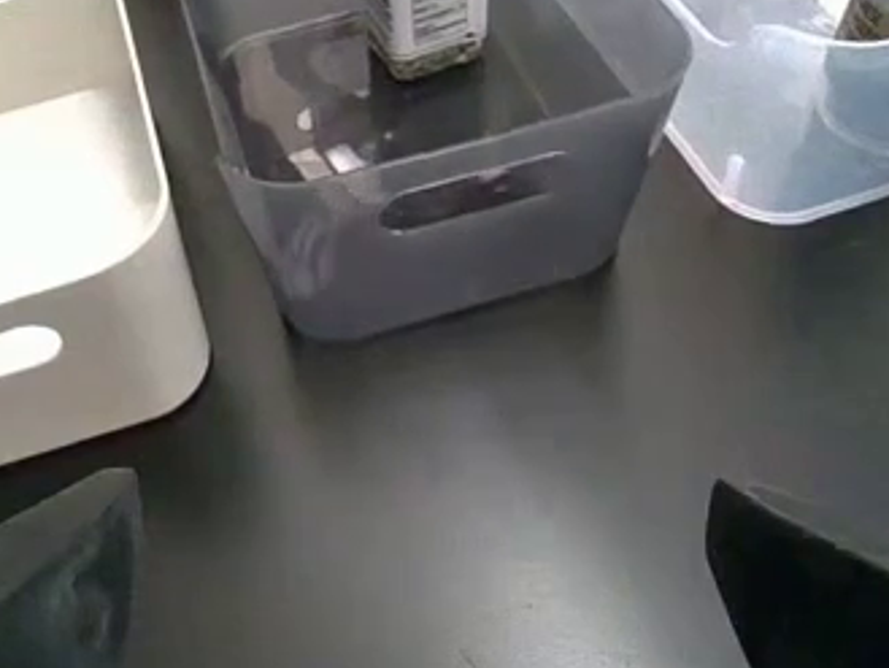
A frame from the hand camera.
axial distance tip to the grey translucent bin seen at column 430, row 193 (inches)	6.0
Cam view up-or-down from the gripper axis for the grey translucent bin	up
